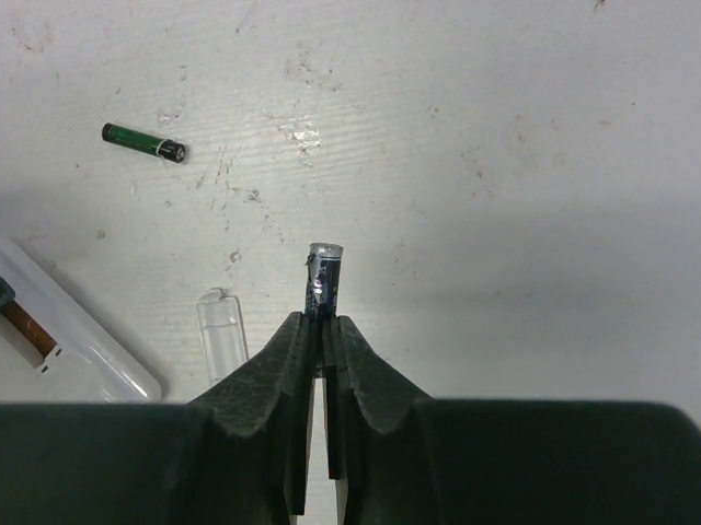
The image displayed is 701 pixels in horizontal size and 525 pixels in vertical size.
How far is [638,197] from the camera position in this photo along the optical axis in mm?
227

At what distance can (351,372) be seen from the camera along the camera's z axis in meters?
0.094

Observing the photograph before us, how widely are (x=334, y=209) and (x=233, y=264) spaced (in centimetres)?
6.1

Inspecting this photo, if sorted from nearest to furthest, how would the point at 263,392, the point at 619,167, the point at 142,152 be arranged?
the point at 263,392
the point at 619,167
the point at 142,152

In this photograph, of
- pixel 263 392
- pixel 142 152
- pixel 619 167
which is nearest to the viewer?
pixel 263 392

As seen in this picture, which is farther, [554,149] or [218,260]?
[218,260]

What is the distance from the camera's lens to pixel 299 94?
9.23 inches

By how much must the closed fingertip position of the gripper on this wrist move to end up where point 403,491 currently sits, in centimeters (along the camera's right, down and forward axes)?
(1.5, 0.4, -10.4)

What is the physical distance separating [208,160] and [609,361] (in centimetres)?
22.6

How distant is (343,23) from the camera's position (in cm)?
22.8

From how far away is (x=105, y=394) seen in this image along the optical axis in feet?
0.861

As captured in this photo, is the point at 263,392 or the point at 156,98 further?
the point at 156,98

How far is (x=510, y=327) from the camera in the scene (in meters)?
0.241

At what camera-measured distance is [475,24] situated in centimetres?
22.2

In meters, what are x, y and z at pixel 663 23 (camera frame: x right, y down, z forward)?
(0.138, -0.106, 0.215)

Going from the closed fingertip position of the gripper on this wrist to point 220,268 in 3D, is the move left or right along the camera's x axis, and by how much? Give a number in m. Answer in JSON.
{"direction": "left", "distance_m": 0.059}

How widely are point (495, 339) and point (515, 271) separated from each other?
0.036 meters

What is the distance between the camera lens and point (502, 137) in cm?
22.9

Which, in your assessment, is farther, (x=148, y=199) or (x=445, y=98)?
(x=148, y=199)

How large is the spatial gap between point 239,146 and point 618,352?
0.215 meters

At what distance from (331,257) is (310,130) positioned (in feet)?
0.378

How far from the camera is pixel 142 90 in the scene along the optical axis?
0.791 ft

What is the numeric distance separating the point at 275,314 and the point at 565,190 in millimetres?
156

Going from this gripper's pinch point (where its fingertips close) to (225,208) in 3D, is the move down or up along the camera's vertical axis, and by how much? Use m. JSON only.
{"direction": "up", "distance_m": 0.046}

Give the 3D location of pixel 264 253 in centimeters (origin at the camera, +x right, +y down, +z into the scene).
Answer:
(-4.5, -0.5, 24.8)

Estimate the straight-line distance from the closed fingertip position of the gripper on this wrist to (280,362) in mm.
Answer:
51

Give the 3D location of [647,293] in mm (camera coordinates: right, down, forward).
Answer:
(142, 15, 233)
